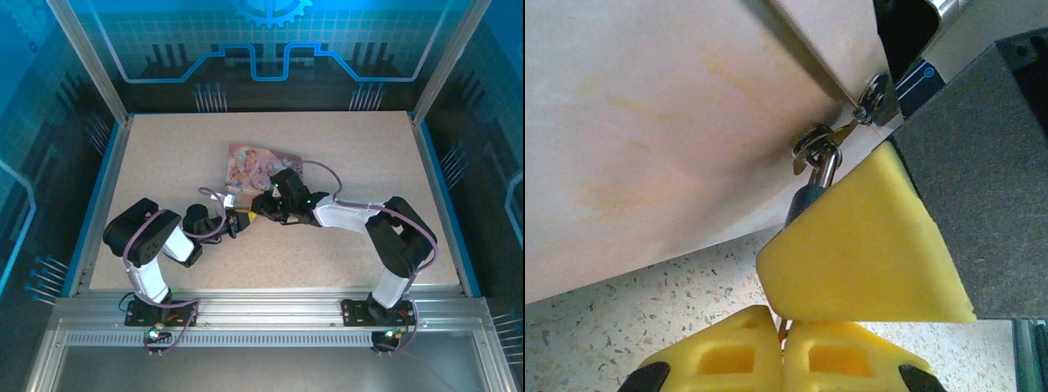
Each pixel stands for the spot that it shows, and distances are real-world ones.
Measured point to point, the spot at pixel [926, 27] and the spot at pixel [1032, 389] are 38.2 centimetres apart.
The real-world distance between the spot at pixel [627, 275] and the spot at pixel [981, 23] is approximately 16.0 centimetres.
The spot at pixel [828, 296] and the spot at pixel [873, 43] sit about 5.4 centimetres from each other.
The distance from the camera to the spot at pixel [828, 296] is 7.1 centimetres.
